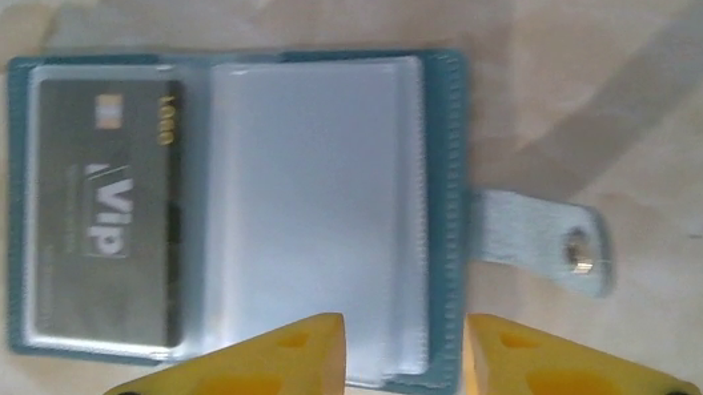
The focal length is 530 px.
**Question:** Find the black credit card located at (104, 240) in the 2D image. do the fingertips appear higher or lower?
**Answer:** lower

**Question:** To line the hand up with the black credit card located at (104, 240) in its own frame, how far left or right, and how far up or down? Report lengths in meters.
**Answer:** 0.098 meters to the left; 0.030 meters down

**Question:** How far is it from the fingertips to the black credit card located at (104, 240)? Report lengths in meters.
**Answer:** 0.125 meters

